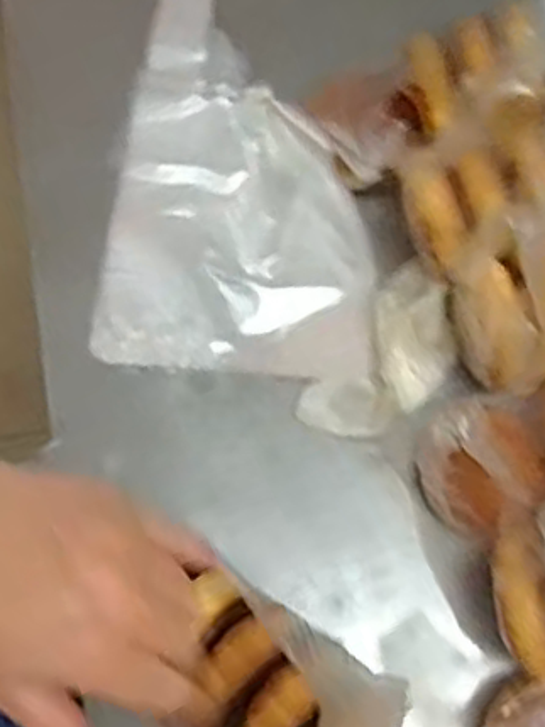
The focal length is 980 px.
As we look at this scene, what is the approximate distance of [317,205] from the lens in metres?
0.656

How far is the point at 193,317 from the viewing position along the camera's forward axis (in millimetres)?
634

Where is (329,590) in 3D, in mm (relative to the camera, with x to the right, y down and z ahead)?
(35, 138, 611)

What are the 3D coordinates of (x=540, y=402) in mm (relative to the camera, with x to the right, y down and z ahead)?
(159, 23, 587)

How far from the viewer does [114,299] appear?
0.637 metres

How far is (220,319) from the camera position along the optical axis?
0.634 m

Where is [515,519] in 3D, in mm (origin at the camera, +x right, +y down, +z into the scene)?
(131, 84, 539)

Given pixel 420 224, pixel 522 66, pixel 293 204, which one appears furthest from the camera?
pixel 293 204

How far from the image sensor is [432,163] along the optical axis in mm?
555

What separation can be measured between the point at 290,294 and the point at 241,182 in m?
0.085

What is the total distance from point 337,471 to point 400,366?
0.077 m

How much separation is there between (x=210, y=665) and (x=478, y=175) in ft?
1.001

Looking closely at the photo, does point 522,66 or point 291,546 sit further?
point 291,546

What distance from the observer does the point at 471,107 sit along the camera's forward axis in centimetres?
53.4

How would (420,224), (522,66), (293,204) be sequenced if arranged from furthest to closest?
(293,204)
(420,224)
(522,66)

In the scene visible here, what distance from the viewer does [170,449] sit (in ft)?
2.052

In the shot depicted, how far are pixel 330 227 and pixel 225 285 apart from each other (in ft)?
0.277

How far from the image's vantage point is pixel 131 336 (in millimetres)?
630

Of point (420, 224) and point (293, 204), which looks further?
point (293, 204)

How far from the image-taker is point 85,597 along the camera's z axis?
0.381 metres

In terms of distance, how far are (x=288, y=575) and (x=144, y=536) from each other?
0.219 metres

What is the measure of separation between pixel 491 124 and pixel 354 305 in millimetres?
146
